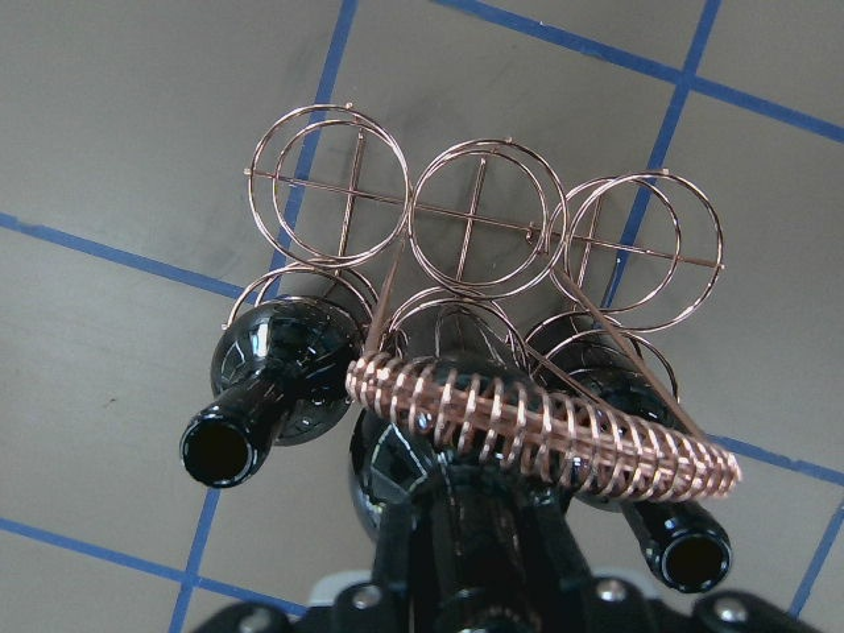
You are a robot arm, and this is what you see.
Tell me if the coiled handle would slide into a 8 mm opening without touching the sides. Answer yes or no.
No
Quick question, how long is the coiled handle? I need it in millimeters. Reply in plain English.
Judging from the image, the coiled handle is about 94 mm long.
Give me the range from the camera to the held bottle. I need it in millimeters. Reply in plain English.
The range from the camera to the held bottle is 149 mm.
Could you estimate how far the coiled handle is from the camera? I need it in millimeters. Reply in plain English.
As far as I can tell, the coiled handle is 136 mm from the camera.
